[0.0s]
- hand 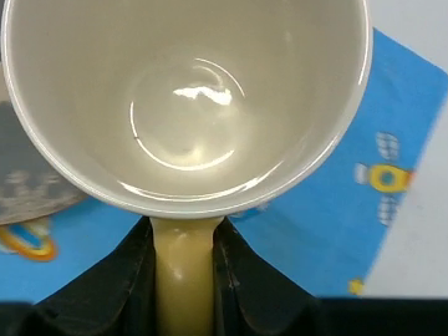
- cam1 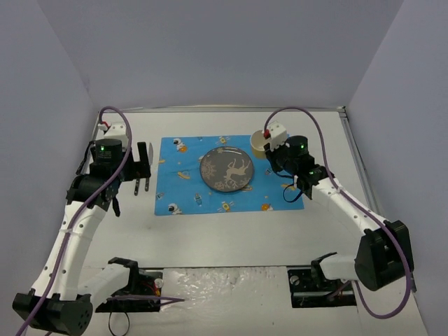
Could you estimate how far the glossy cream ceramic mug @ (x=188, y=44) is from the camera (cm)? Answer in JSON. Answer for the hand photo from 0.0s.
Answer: {"value_cm": 14.9}
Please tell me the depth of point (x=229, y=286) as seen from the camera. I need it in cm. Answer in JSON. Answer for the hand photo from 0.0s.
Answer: {"value_cm": 8.8}
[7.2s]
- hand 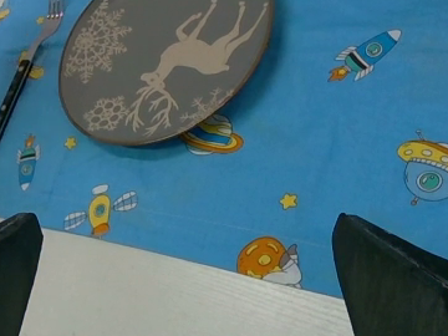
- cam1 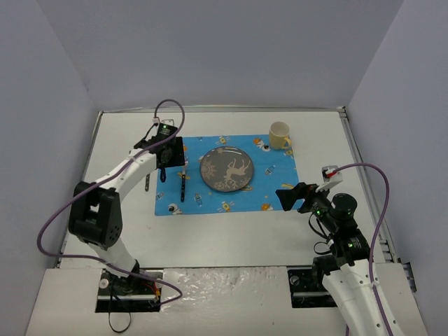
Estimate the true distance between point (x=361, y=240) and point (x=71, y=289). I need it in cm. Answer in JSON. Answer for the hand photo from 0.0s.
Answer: {"value_cm": 28.7}
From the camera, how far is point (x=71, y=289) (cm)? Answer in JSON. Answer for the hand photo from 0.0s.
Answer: {"value_cm": 8.6}
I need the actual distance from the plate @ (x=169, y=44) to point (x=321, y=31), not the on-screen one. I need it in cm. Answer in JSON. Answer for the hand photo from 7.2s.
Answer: {"value_cm": 13.4}
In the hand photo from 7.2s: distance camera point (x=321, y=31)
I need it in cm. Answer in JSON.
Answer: {"value_cm": 38.8}
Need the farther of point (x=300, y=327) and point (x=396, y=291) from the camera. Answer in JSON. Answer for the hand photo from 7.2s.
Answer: {"value": "point (x=300, y=327)"}
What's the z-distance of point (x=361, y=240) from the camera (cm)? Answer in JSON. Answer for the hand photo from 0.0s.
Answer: {"value_cm": 34.5}
